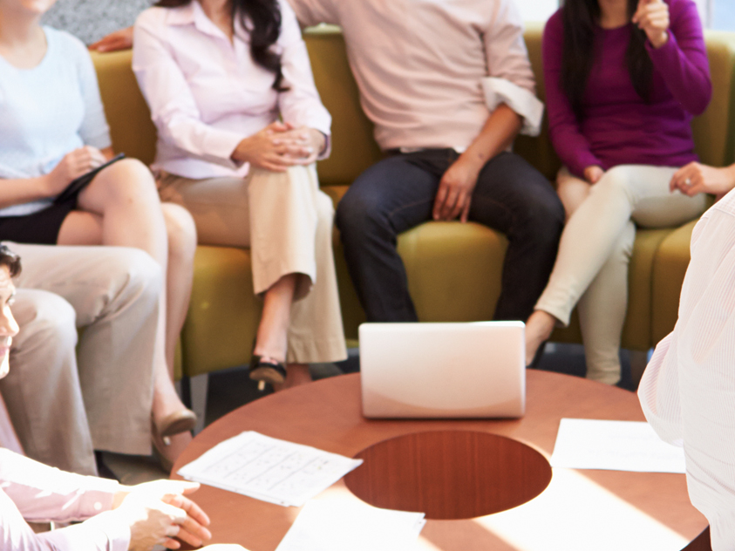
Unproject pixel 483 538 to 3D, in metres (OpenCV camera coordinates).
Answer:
(0.20, 0.45, 2.39)

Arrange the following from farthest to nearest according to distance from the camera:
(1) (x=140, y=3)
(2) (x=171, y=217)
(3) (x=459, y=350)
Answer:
(1) (x=140, y=3), (2) (x=171, y=217), (3) (x=459, y=350)

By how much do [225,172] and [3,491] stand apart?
1.71 meters

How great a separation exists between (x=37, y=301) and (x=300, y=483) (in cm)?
97

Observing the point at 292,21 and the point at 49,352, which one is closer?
the point at 49,352

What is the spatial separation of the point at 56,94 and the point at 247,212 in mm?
579

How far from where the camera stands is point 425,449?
277cm

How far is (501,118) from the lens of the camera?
156 inches

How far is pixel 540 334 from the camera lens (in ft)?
11.7

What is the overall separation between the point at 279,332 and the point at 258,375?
121 mm

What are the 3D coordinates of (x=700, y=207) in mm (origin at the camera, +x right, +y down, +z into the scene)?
(903, -186, 3763)

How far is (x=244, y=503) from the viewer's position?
2537 mm

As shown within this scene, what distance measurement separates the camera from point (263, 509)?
2515 mm

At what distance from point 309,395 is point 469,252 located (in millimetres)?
877

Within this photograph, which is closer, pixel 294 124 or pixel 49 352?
pixel 49 352

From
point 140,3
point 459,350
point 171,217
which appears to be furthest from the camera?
point 140,3

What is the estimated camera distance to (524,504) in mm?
2599

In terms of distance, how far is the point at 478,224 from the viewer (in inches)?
149

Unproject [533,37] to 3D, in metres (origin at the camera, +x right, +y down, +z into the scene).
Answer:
(0.49, -0.71, 4.16)

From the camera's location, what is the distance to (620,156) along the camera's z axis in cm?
382

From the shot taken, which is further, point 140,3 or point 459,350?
point 140,3

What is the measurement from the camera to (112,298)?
3358 millimetres

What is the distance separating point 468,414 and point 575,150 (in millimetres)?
1244
